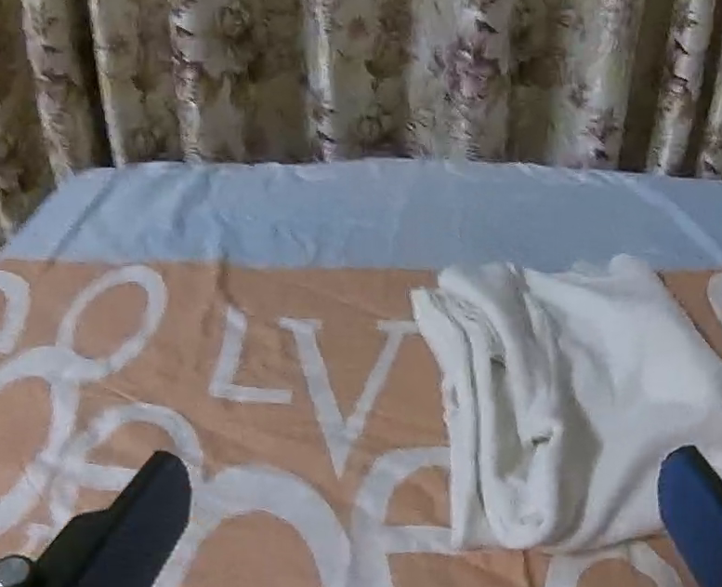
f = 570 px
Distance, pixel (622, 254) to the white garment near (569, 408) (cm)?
The actual distance between pixel (622, 254) and the white garment near (569, 408) is close to 28.8 cm.
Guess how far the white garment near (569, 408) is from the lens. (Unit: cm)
The z-distance from the camera to the white garment near (569, 408) is 32.9 cm.
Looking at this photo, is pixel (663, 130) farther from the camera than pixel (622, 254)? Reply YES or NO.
YES.
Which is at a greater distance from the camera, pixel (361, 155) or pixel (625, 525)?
Comparing how far pixel (361, 155) and pixel (625, 525) are from the camera, the farther is pixel (361, 155).
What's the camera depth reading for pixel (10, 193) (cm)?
Relative to the camera, pixel (10, 193) sits at a depth of 94.6 cm.
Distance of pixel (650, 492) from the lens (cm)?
By my estimate, pixel (650, 492) is 29.3 cm from the camera.
